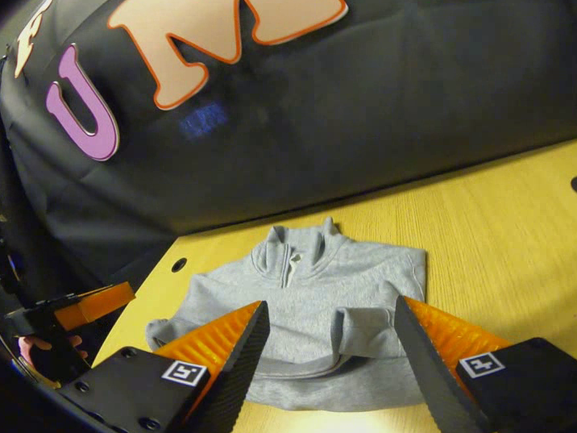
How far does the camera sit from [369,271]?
29.7 cm

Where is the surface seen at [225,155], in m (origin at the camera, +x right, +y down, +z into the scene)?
(-0.124, -0.130, 0.476)

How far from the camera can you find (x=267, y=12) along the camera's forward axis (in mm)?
286

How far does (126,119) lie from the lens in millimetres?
443

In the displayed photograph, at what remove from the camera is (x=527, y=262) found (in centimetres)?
19.5

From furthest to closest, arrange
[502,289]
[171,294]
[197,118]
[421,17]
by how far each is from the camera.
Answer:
1. [171,294]
2. [197,118]
3. [421,17]
4. [502,289]

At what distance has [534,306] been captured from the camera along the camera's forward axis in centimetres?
15.5

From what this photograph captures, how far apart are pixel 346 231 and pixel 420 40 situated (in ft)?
1.22

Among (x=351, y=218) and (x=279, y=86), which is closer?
(x=279, y=86)

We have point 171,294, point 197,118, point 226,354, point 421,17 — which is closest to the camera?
point 226,354

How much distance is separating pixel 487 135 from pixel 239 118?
1.426ft

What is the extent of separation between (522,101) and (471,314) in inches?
15.69

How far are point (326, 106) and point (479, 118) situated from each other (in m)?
0.26

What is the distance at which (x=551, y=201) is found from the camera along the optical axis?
0.22 m

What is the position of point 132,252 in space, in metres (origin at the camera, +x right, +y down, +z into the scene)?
(-0.501, 0.138, 0.714)

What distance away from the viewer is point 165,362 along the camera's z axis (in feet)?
0.25

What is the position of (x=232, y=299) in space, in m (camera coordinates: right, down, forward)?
(-0.096, 0.156, 0.405)

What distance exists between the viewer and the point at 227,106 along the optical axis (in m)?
0.41

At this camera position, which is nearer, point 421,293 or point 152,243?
point 421,293

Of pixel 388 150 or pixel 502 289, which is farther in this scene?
pixel 388 150

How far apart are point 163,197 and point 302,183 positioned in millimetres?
342

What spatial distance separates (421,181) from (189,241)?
58.6 cm

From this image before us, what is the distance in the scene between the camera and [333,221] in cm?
45.5
